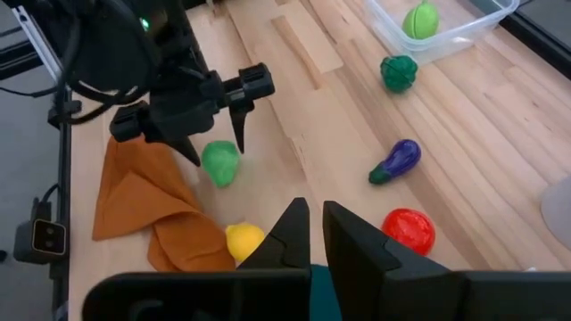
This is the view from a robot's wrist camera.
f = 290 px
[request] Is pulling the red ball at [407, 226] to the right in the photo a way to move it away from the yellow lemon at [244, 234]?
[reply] yes
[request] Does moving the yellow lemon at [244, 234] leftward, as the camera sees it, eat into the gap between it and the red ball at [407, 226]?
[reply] no
